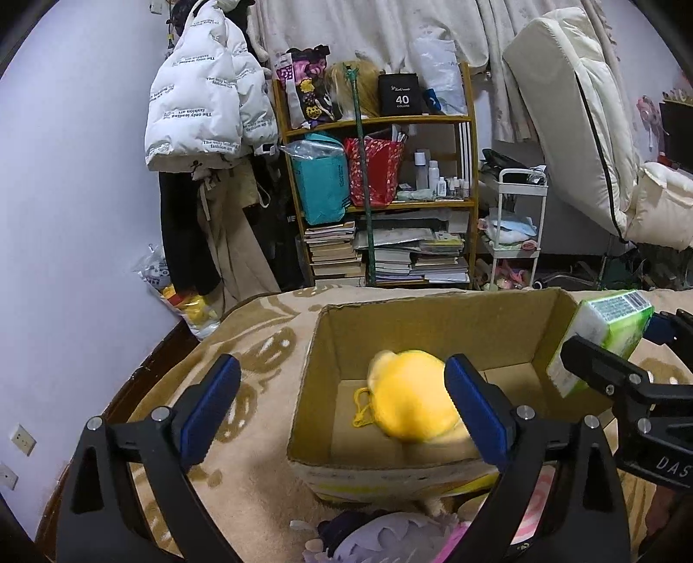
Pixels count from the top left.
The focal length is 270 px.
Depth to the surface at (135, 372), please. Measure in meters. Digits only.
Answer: 0.801
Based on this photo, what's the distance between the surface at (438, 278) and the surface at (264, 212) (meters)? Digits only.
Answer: 0.762
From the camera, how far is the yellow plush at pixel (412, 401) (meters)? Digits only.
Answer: 0.210
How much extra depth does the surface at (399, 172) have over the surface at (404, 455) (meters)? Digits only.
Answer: 0.763
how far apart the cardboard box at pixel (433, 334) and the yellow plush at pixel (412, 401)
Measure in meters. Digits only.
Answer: 0.067
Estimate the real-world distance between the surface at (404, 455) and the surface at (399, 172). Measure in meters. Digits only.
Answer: 0.976
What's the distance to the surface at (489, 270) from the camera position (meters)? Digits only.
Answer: 0.991
